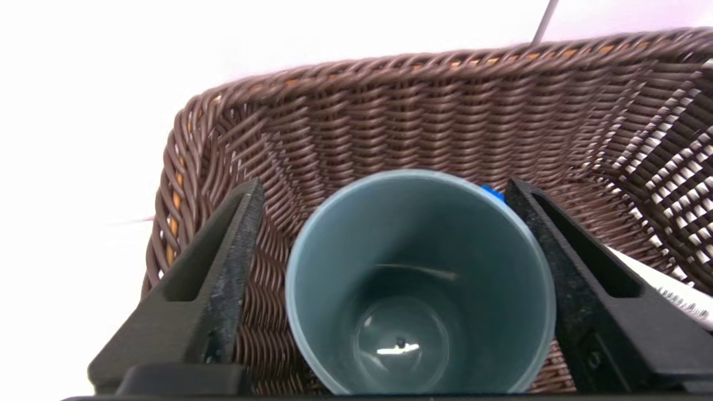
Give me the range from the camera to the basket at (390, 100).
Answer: 18.2 centimetres
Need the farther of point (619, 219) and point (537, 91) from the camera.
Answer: point (619, 219)
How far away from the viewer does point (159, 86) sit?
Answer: 17.2 centimetres
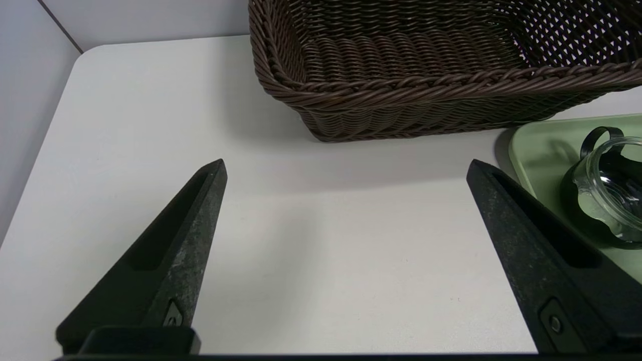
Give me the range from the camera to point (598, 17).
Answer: 26.6 centimetres
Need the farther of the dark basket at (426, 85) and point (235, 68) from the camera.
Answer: point (235, 68)
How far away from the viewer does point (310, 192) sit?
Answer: 27.4 centimetres
